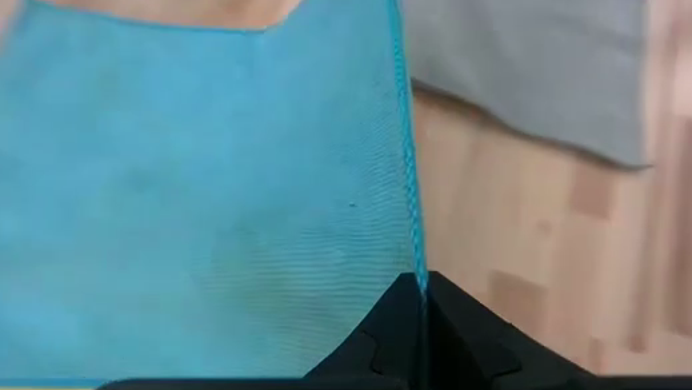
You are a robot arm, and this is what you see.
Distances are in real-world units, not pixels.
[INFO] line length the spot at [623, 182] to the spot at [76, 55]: 447 mm
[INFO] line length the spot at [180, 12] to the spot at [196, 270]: 212 mm
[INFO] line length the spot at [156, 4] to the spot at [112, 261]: 208 mm
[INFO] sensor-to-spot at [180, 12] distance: 362 mm
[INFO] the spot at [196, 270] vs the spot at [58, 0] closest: The spot at [196, 270]
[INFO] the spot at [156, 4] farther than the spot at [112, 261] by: 76 mm
